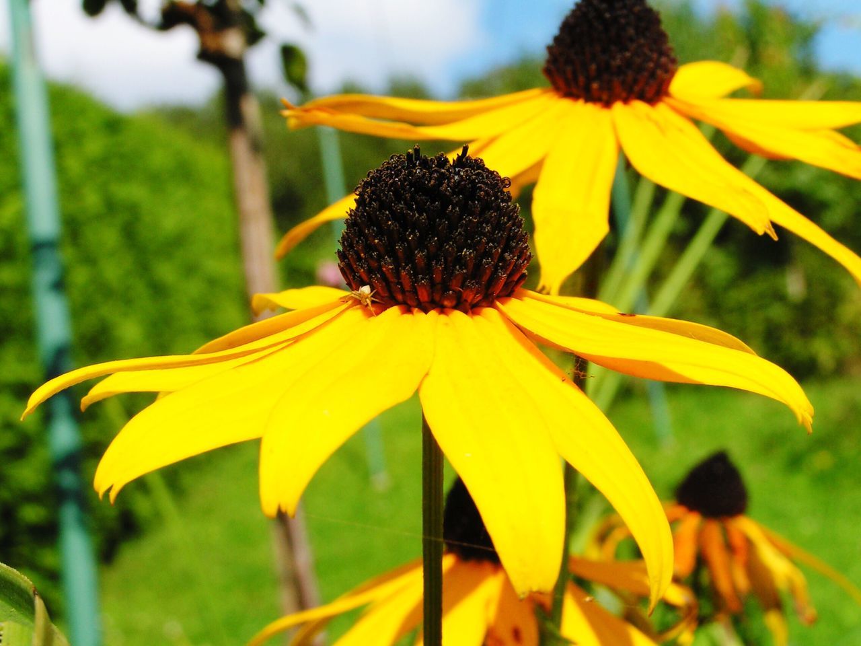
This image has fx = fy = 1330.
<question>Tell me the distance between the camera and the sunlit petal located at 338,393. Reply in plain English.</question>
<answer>Somewhere near 12.5 cm.</answer>
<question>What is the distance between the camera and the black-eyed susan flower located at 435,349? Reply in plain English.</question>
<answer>Its depth is about 13.7 cm.</answer>
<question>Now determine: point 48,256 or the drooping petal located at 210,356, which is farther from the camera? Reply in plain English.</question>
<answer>Probably point 48,256.</answer>
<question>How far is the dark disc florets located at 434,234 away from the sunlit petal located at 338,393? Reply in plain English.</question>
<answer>3.1 cm or so.</answer>
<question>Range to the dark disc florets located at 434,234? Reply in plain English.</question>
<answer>The depth is 14.9 cm.</answer>
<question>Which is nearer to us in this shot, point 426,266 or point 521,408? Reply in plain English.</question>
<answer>Point 521,408 sits closer.</answer>
